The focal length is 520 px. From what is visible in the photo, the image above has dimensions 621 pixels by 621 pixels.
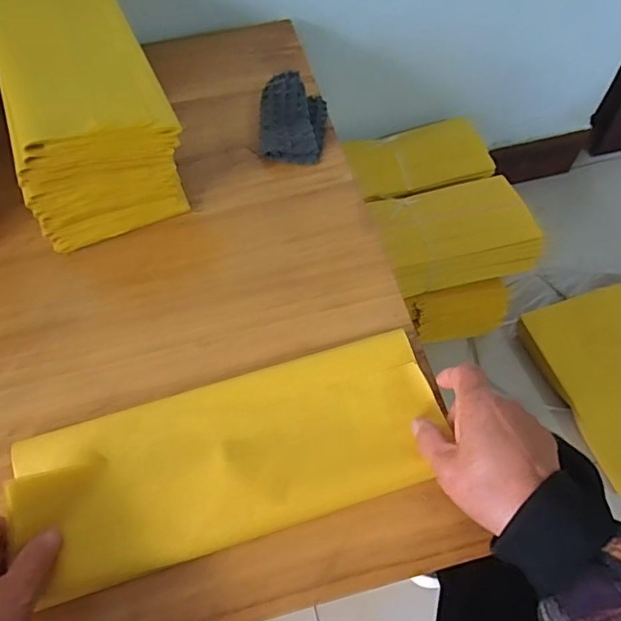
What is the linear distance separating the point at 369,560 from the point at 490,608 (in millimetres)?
93

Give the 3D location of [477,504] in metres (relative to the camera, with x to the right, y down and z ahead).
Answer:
(0.102, 0.118, 0.317)

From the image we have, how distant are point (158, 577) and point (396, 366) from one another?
0.228m

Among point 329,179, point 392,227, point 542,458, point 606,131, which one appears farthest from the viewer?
point 606,131

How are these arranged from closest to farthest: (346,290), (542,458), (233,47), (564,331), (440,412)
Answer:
(542,458), (440,412), (346,290), (233,47), (564,331)

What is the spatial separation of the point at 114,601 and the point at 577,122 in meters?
1.096

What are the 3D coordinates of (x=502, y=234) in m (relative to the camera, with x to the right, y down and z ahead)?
(0.278, -0.111, 0.749)

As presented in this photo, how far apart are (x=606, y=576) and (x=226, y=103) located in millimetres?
566

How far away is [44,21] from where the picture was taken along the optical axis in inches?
18.00

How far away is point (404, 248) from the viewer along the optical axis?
2.487ft

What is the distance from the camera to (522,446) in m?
0.321

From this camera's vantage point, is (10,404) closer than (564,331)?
Yes

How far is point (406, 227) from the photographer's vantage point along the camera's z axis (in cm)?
75.8

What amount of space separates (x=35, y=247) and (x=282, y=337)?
0.880ft

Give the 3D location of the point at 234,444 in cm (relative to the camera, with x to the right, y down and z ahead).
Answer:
(-5.7, 9.9, 38.3)

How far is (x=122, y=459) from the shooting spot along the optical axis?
38.4 cm

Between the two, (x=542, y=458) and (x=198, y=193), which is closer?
(x=542, y=458)

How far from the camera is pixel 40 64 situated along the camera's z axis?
43.1 cm

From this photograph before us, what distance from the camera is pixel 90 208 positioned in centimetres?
46.9

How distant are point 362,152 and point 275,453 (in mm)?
566

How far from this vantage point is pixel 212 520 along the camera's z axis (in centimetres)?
35.6

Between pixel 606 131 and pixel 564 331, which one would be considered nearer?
pixel 564 331

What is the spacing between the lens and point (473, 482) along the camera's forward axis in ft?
1.047
